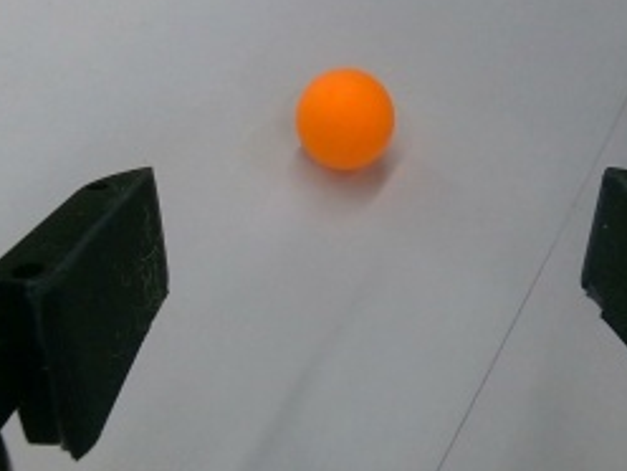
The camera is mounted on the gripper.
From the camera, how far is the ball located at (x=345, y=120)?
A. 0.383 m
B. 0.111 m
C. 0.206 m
C. 0.206 m
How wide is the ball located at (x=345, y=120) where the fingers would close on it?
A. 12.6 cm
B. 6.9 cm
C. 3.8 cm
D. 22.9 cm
C. 3.8 cm
